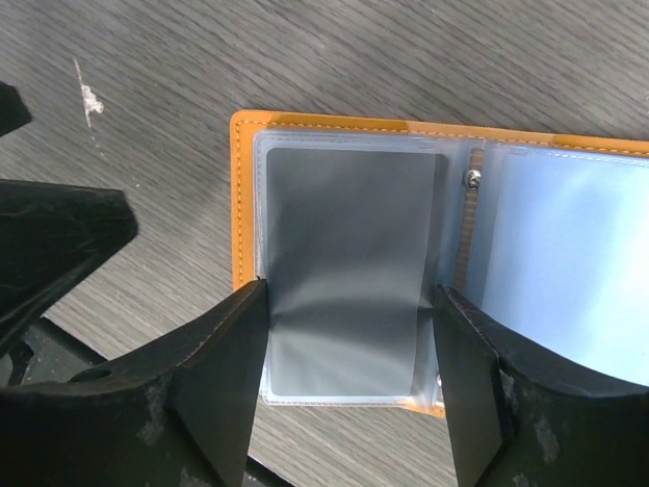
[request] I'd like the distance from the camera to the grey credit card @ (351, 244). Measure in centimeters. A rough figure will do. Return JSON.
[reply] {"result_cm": 14}
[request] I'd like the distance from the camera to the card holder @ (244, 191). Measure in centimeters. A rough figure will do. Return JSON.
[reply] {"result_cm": 16}
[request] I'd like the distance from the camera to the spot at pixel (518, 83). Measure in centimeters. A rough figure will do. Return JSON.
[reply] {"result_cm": 13}
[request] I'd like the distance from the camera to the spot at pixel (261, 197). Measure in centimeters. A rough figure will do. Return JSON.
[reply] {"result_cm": 14}
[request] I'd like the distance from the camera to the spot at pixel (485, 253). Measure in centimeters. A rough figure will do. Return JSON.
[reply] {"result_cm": 13}
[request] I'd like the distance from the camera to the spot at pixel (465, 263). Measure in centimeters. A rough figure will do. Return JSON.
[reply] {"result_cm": 14}
